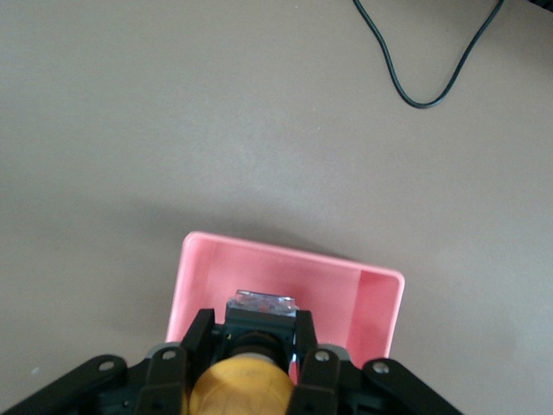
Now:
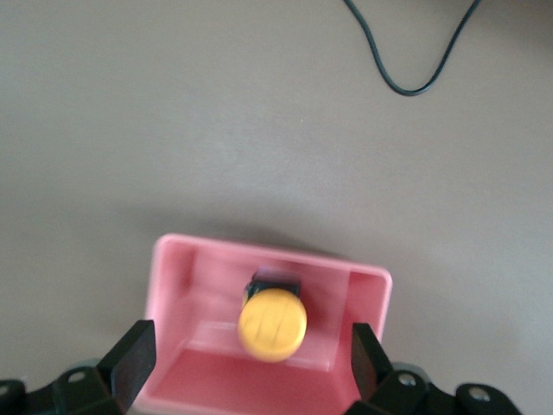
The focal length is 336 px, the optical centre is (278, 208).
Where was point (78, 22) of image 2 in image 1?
[107, 25]
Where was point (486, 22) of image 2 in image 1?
[494, 42]
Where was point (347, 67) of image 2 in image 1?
[363, 79]
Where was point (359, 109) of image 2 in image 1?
[373, 119]
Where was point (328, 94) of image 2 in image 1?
[345, 104]
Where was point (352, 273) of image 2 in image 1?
[363, 274]
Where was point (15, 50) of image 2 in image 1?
[46, 50]
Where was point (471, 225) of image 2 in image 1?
[475, 232]
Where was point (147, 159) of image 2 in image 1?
[168, 159]
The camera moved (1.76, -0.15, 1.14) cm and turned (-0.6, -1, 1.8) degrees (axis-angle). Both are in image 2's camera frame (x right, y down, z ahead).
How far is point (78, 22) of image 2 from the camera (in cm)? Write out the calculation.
In image 1: (107, 25)
Lens distortion: small
Corrected for the turn = (107, 25) rotated by (0.6, 1, -1.8) degrees = (108, 27)
Parallax in x = 108 − 78 = 30 px
Pixels from centre = 108 − 278 = -170 px
Depth = (focal length × move right − pixels from centre × move ahead) ÷ parallax = (336 × 1.76 − (-170) × 1.14) ÷ 30 = (591.36 − (-193.8)) ÷ 30 = 785.16 ÷ 30 = 26.2 cm
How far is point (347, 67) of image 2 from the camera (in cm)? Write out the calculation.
In image 1: (363, 79)
Lens distortion: small
Corrected for the turn = (363, 79) rotated by (0.6, 1, -1.8) degrees = (365, 72)
Parallax in x = 365 − 347 = 18 px
Pixels from centre = 365 − 278 = 87 px
Depth = (focal length × move right − pixels from centre × move ahead) ÷ parallax = (336 × 1.76 − 87 × 1.14) ÷ 18 = (591.36 − 99.18) ÷ 18 = 492.18 ÷ 18 = 27.3 cm
